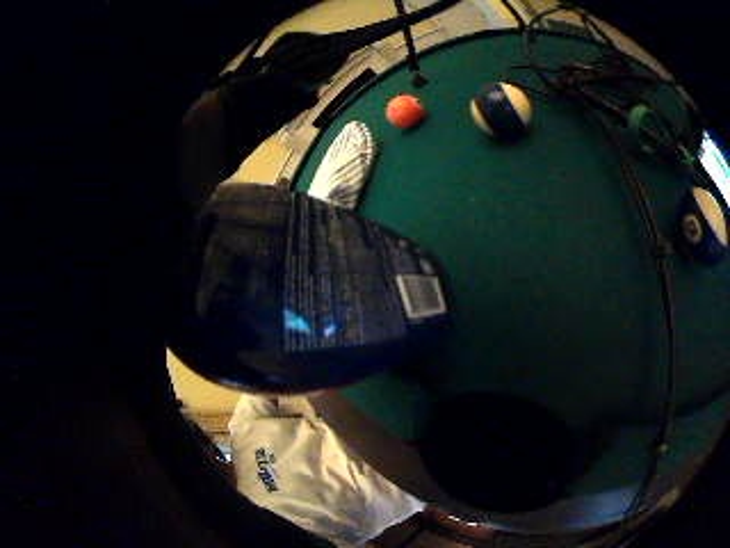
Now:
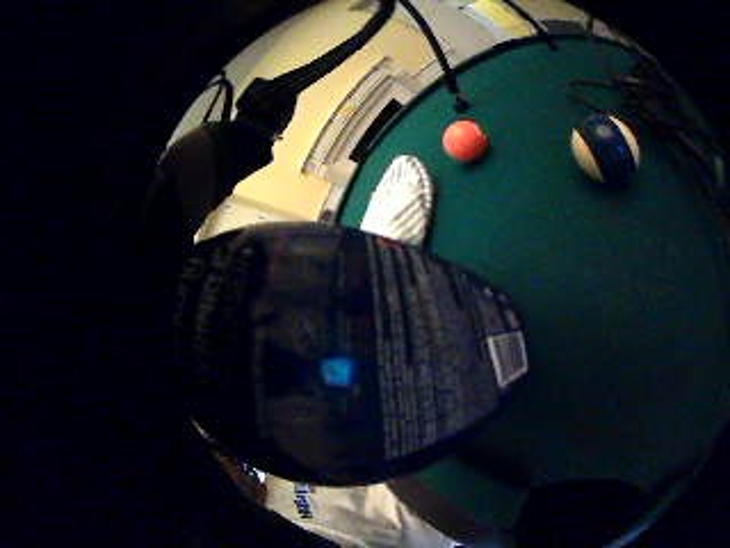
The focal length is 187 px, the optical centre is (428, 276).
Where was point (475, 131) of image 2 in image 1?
[413, 103]
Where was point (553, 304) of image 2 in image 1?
[448, 227]
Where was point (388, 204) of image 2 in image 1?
[336, 160]
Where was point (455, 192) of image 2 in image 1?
[392, 152]
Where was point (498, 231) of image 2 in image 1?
[416, 179]
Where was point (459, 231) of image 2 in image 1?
[389, 182]
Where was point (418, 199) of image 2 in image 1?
[359, 157]
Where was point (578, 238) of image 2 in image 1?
[474, 178]
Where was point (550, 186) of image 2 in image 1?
[463, 143]
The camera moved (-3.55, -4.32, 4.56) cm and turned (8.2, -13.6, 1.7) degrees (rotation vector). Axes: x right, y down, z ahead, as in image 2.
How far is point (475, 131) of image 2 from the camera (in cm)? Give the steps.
Match in image 1: (413, 103)
Lens distortion: too large to triangulate
Depth by eye: about 18.1 cm
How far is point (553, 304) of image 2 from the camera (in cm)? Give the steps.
Match in image 1: (448, 227)
Lens distortion: too large to triangulate
Depth by eye: about 11.7 cm
